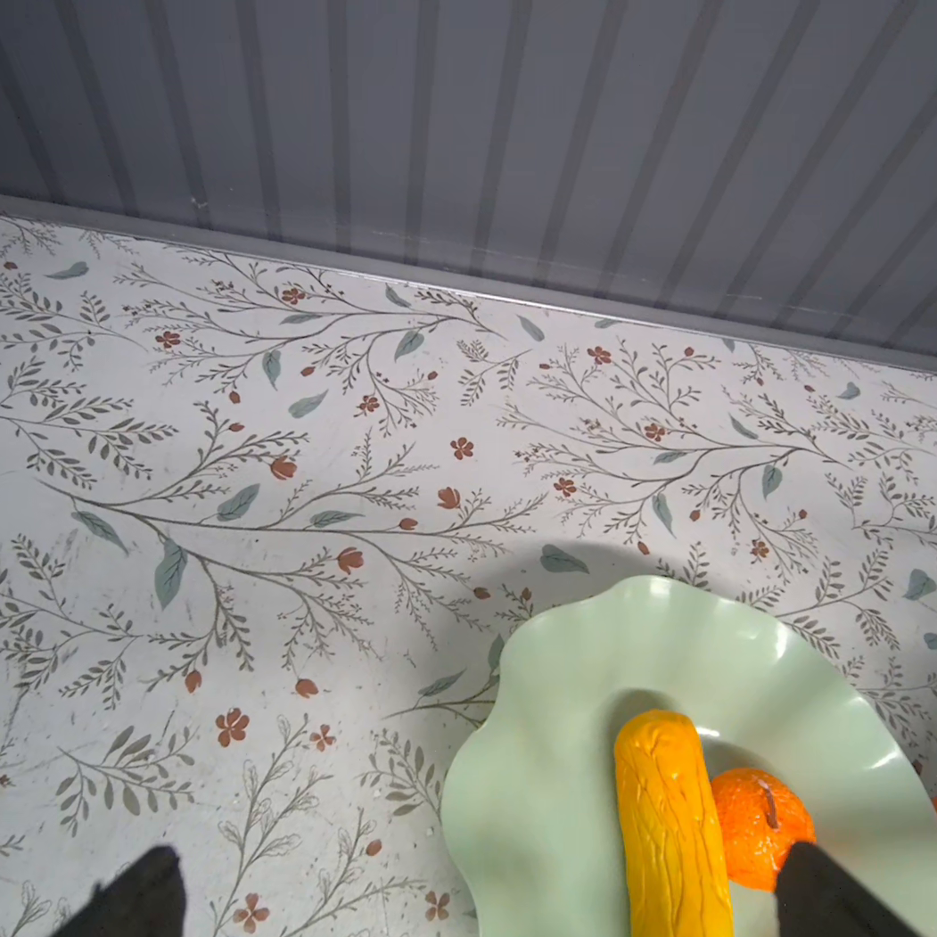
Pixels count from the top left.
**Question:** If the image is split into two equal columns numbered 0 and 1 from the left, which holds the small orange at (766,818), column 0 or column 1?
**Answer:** column 1

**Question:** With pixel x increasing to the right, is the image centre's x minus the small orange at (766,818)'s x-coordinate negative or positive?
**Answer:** negative

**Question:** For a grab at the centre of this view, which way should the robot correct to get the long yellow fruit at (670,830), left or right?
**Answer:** right

